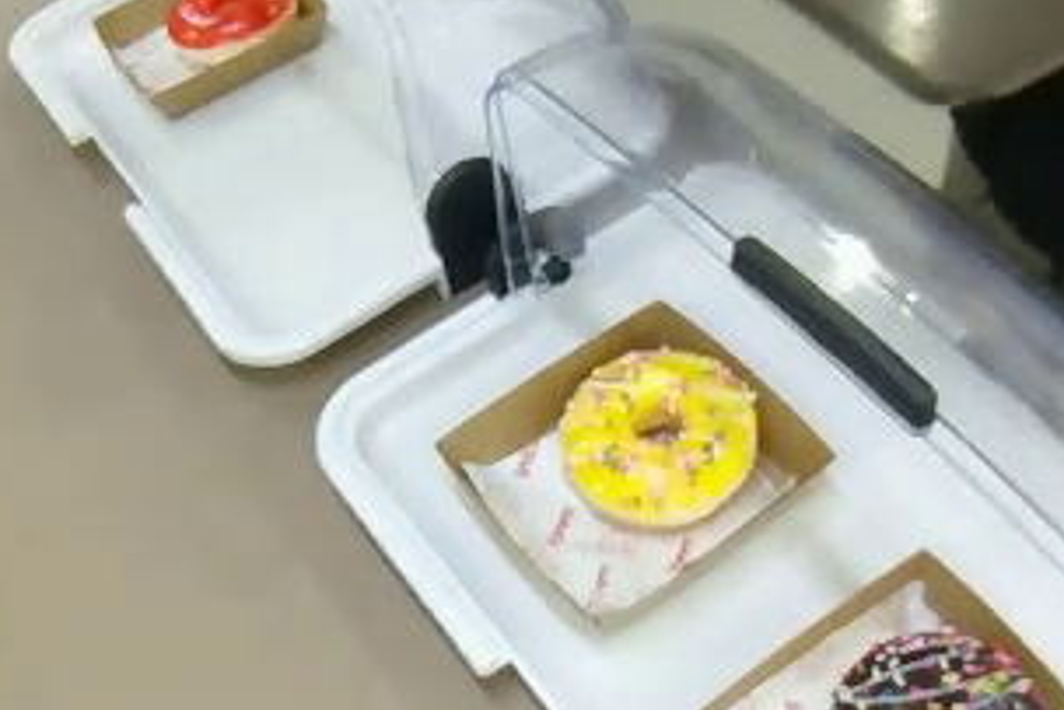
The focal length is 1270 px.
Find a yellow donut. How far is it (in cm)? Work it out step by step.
Pixel: (656, 435)
Opposite edges: (561, 440), (757, 440)
Size in the image = 757 − 561 = 196 px
True size ≈ 9.3 cm
Depth = focal length × true size ÷ size in the image = 1270 × 9.3 ÷ 196 = 60.3 cm
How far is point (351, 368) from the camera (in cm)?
68.9
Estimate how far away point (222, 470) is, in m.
0.67
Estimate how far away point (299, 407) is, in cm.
68.3
